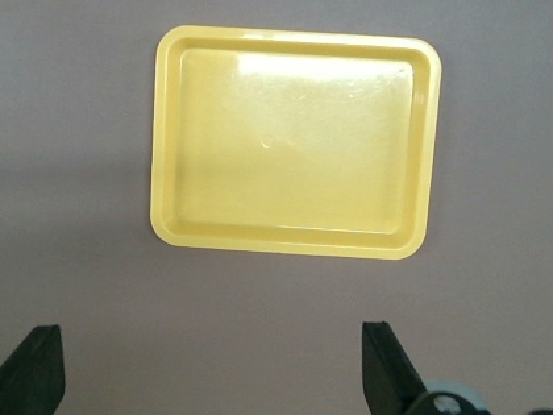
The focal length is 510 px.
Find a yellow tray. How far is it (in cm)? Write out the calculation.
Pixel: (294, 137)
Opposite edges: (155, 134), (432, 150)
Span in pixels = sqrt((432 - 155)^2 + (150 - 134)^2) = 277 px
Actual span: about 32.9 cm
Distance = focal length * actual span / span in pixels = 510 * 32.9 / 277 = 60.6 cm
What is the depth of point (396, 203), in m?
0.635
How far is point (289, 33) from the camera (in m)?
0.598
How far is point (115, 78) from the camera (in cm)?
62.9
